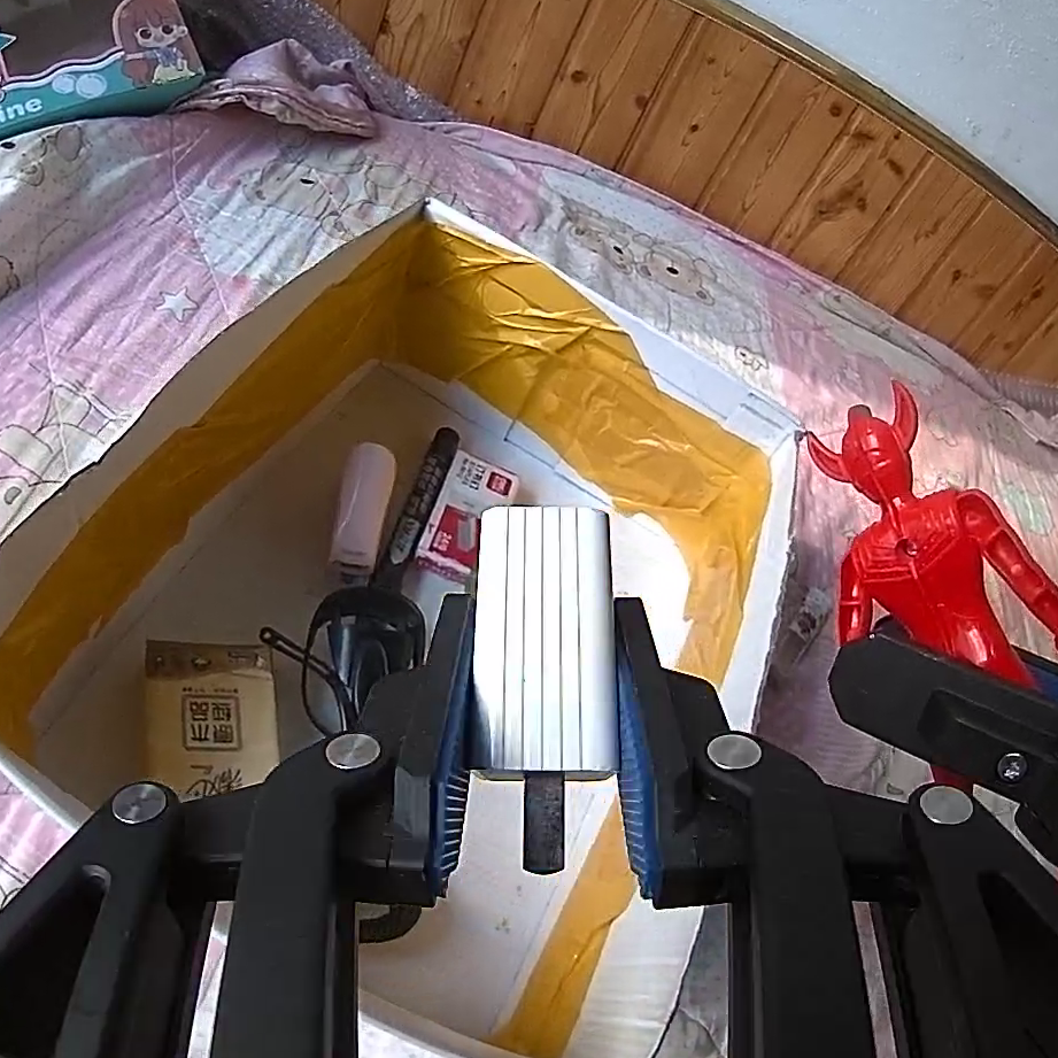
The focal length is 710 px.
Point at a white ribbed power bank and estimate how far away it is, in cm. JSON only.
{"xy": [542, 632], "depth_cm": 10.1}
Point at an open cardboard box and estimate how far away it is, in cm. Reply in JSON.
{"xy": [267, 345], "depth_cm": 27.6}
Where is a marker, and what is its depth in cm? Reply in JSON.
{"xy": [427, 494], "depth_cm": 35.8}
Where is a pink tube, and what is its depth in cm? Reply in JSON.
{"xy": [358, 506], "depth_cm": 31.4}
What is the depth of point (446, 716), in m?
0.087
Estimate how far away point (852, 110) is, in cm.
59.7
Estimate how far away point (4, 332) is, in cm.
32.6
